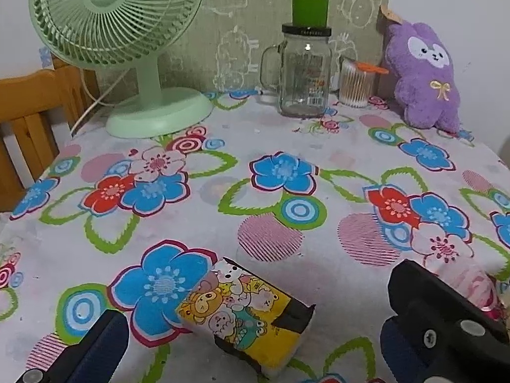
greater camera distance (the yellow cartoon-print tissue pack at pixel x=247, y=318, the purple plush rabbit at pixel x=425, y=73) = the purple plush rabbit
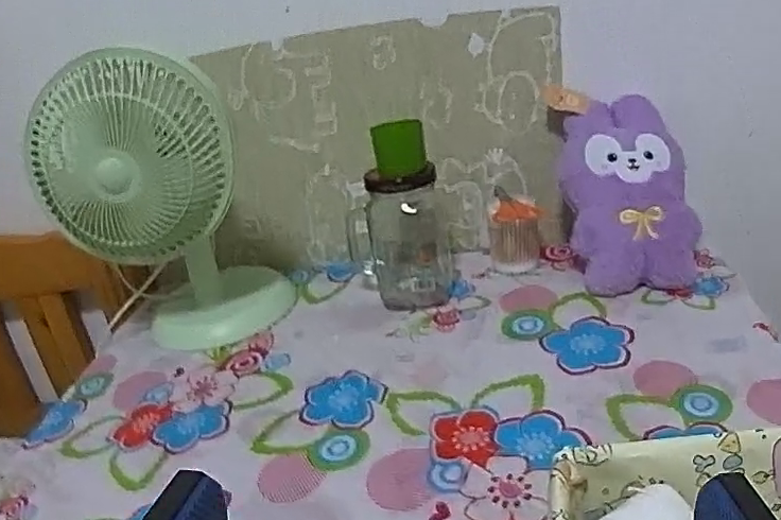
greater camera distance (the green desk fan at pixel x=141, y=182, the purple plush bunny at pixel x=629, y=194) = the purple plush bunny
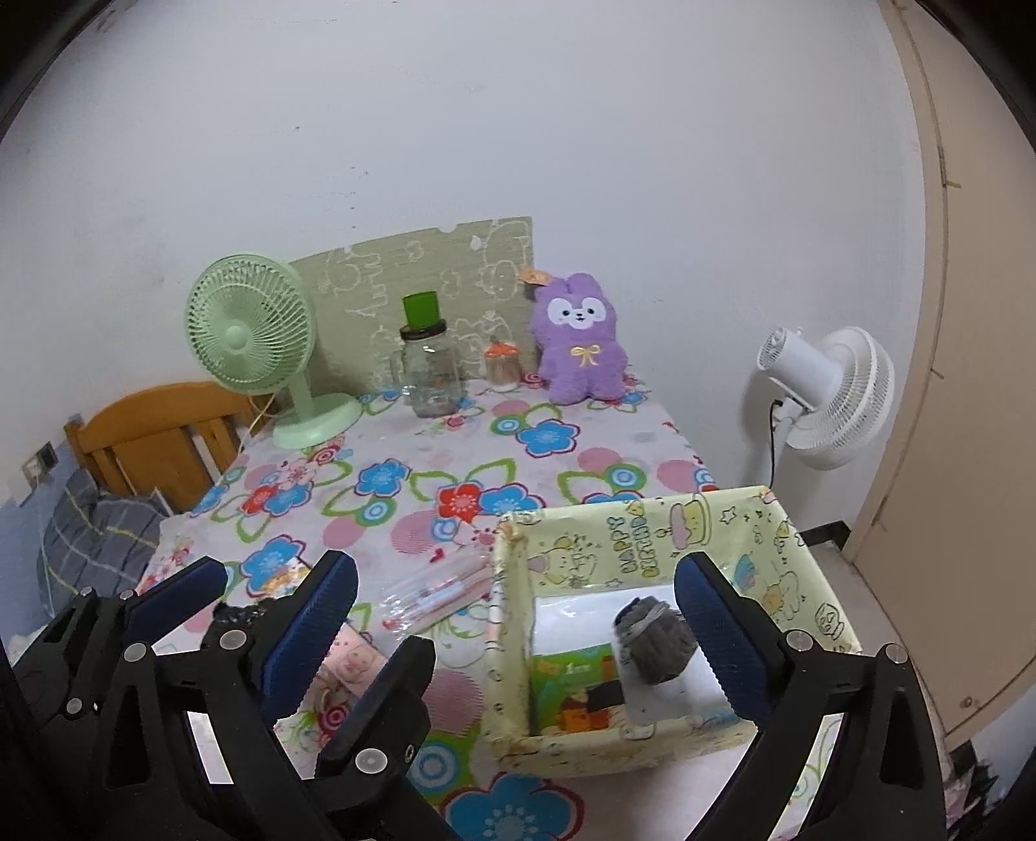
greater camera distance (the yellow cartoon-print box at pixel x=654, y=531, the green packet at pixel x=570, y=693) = the yellow cartoon-print box
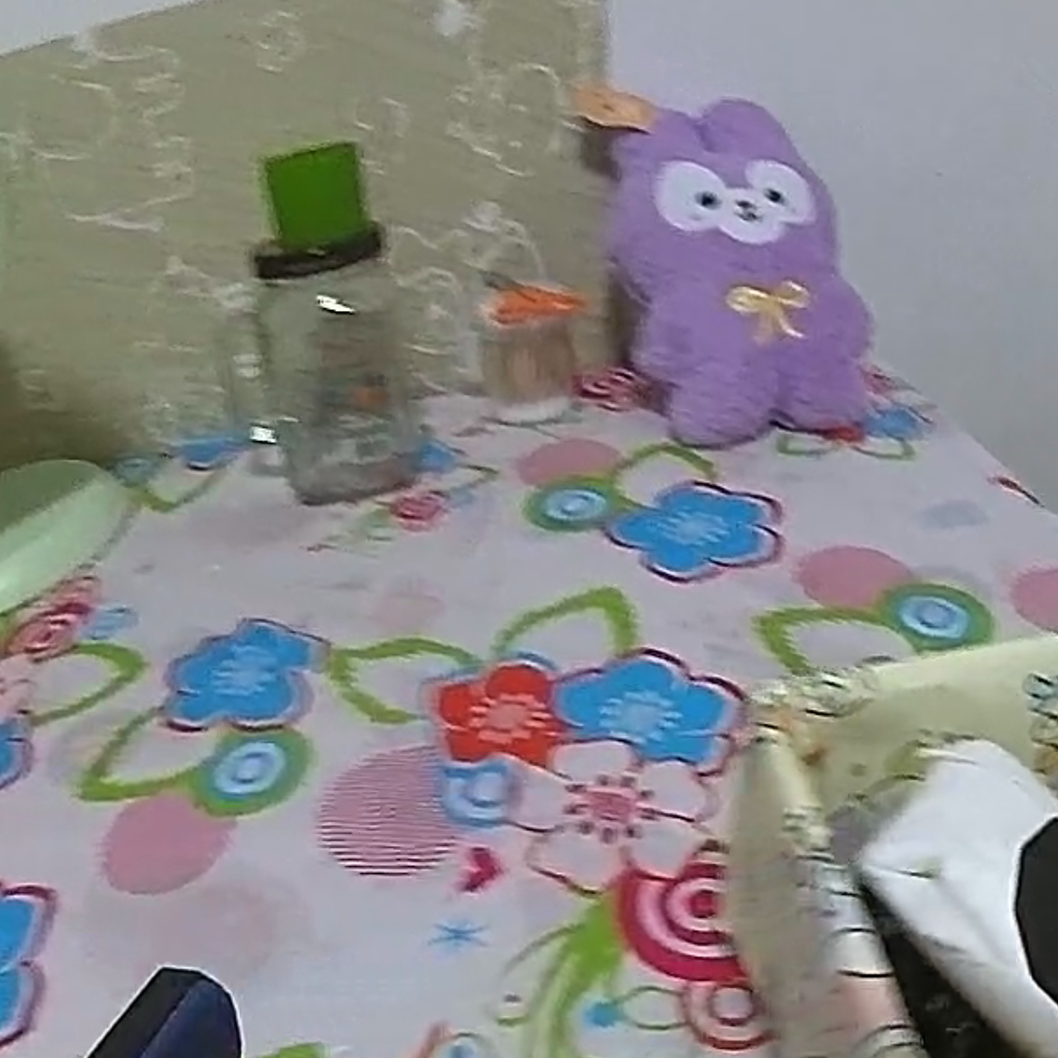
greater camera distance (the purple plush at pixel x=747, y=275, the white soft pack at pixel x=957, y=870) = the purple plush
